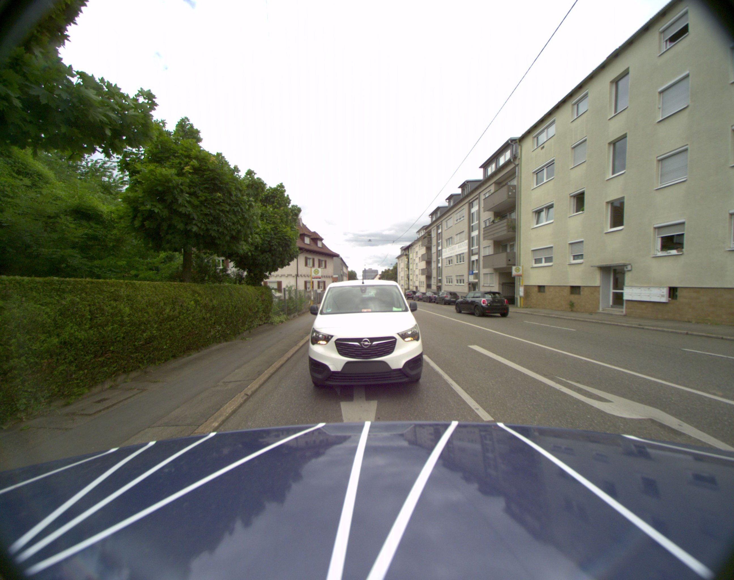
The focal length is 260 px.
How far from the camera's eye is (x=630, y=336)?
875cm

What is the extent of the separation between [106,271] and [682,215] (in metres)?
21.2

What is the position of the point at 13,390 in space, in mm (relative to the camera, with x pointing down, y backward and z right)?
(1043, -2763, -3805)

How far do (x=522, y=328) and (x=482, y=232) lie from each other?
19.3m

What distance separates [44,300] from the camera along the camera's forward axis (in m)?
3.11

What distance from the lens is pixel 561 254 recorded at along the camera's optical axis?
54.3 ft

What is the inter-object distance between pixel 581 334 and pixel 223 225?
1160 cm

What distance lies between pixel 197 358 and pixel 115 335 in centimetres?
242

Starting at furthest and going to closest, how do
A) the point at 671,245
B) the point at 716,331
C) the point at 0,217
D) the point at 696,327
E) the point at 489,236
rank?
the point at 489,236 → the point at 671,245 → the point at 696,327 → the point at 716,331 → the point at 0,217

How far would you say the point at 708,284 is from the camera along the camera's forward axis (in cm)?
959

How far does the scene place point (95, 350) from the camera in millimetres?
3551

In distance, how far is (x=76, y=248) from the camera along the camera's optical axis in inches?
321

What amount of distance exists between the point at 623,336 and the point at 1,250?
18.4 metres

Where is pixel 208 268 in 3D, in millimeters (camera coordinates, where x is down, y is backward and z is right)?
(-1030, -11144, -6926)

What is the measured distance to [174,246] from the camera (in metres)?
5.31

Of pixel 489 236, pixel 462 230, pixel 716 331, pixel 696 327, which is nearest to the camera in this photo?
pixel 716 331

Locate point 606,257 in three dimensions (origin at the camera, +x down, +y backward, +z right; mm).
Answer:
(-1841, -13589, 12534)

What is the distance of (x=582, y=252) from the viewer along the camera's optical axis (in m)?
15.2

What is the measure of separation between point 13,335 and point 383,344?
407cm

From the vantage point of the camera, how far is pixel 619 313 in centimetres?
1300

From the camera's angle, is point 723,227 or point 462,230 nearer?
point 723,227

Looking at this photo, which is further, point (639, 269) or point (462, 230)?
point (462, 230)

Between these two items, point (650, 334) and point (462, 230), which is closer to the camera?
point (650, 334)
